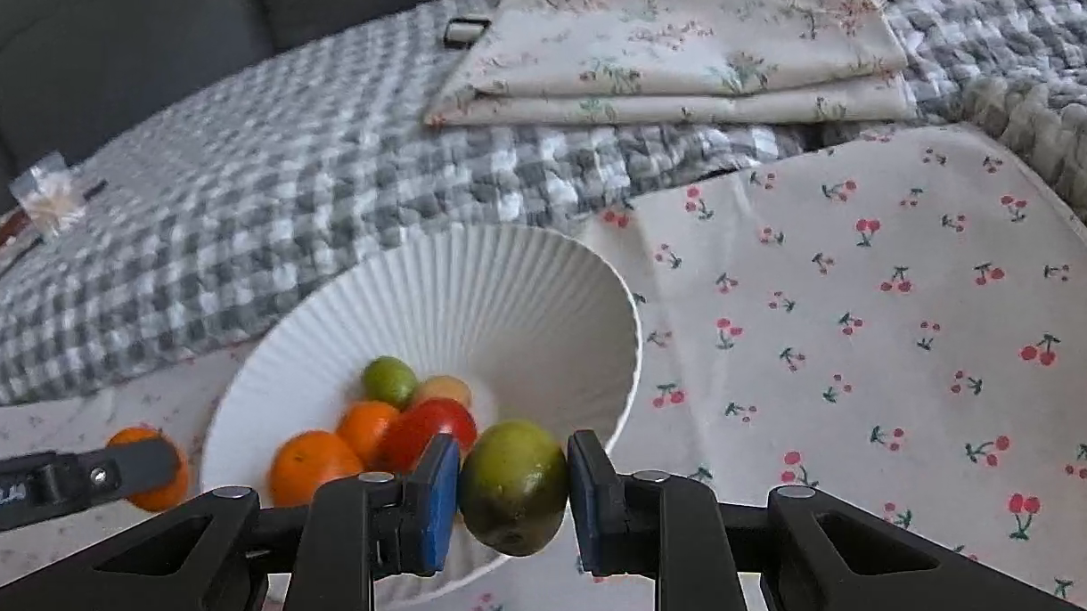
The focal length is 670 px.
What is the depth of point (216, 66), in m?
0.846
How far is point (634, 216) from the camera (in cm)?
34.5
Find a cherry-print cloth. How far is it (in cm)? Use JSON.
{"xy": [884, 321], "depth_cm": 25.9}
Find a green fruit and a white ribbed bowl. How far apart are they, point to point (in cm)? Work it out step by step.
Green fruit: pixel (513, 486), depth ≈ 12.0 cm
White ribbed bowl: pixel (523, 313), depth ≈ 32.4 cm
Offset across the image ≈ 2.5 cm
Depth offset = 32.4 - 12.0 = 20.4 cm
Total distance = √(offset across the image² + depth offset²) = √(2.5² + 20.4²) = 20.6 cm
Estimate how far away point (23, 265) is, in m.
0.575
